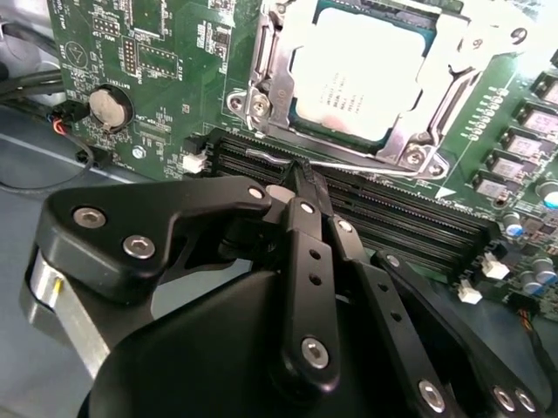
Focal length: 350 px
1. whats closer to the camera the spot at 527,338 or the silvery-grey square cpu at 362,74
The silvery-grey square cpu at 362,74 is closer to the camera.
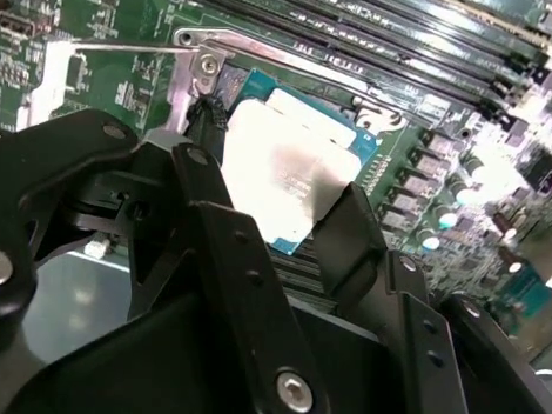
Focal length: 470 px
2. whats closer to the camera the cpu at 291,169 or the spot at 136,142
The spot at 136,142 is closer to the camera.
